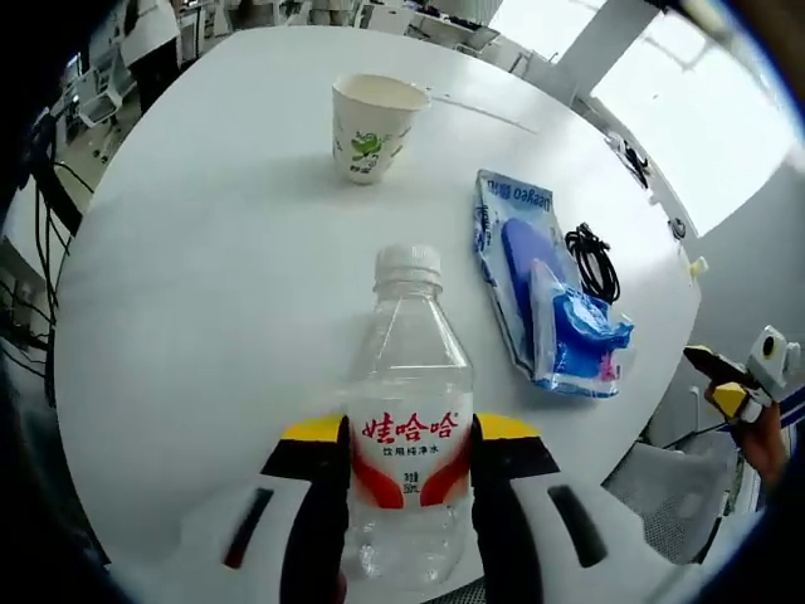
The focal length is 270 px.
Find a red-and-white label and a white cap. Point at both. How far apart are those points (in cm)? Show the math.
Red-and-white label: pixel (409, 447), depth ≈ 8.3 cm
White cap: pixel (400, 263), depth ≈ 12.5 cm
Difference across the image ≈ 6.9 cm
Depth difference = 12.5 − 8.3 = 4.2 cm
Distance = √(difference across the image² + depth difference²) = √(6.9² + 4.2²) = 8.1 cm
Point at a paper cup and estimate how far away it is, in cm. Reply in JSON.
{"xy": [375, 107], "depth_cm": 13.7}
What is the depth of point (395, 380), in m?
0.09
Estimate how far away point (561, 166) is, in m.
0.40
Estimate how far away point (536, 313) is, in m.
0.17
